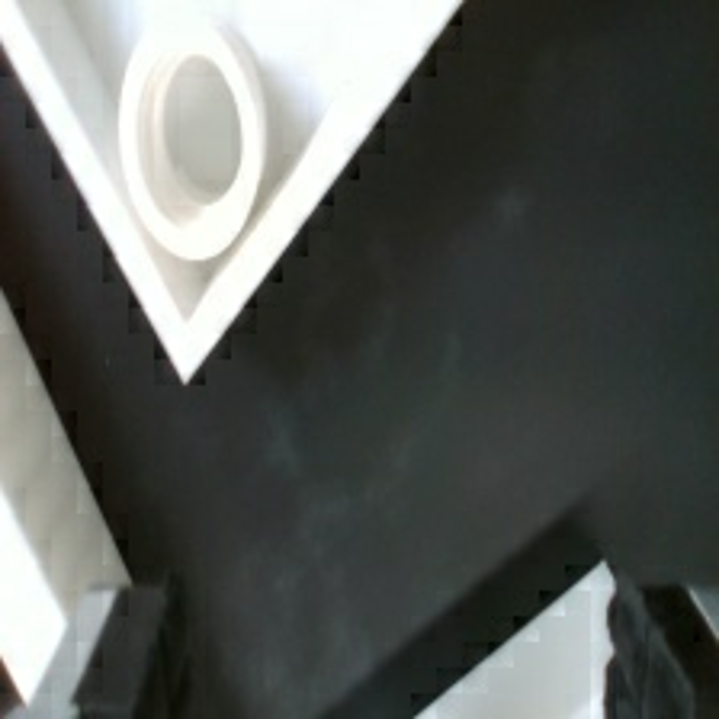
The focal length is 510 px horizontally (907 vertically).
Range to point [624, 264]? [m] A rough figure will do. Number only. 0.17
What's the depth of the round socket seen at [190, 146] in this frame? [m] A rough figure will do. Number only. 0.15
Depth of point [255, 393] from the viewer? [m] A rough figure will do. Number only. 0.17
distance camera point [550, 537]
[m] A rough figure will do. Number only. 0.19
